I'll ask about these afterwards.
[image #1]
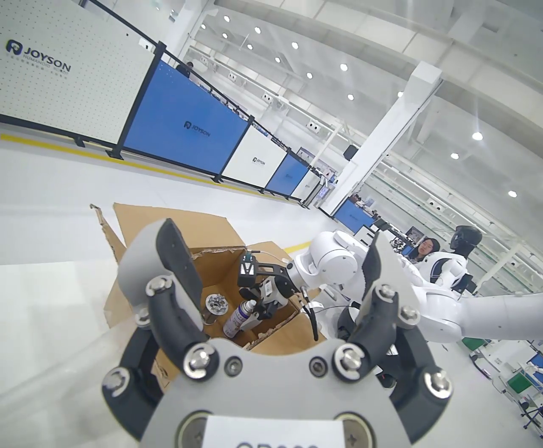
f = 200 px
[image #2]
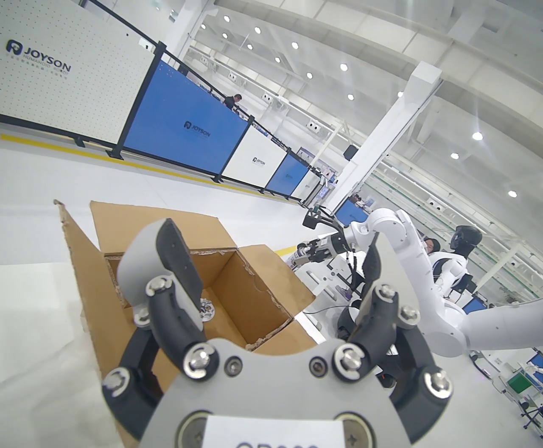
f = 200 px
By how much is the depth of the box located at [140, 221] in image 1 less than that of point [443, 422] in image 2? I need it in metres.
1.49 m
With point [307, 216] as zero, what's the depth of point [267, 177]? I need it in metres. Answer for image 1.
-1.33 m
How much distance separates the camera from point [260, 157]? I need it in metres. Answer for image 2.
3.89 m
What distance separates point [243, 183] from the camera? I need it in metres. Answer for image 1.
4.06 m
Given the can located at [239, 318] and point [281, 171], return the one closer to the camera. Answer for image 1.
the can located at [239, 318]
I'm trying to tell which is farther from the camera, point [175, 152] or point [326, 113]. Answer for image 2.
point [326, 113]
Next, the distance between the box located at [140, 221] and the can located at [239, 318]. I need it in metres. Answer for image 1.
0.30 m
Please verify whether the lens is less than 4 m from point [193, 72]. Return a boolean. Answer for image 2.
true
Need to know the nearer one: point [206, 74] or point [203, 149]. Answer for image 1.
point [203, 149]
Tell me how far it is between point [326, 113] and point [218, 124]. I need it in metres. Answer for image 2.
7.89 m
